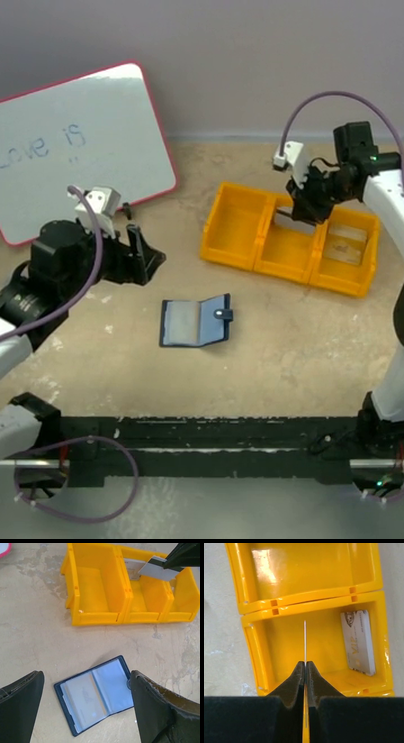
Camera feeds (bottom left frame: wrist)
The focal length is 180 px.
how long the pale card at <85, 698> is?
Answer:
93 millimeters
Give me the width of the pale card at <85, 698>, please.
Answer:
58 millimeters
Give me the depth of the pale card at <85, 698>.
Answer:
348 millimeters
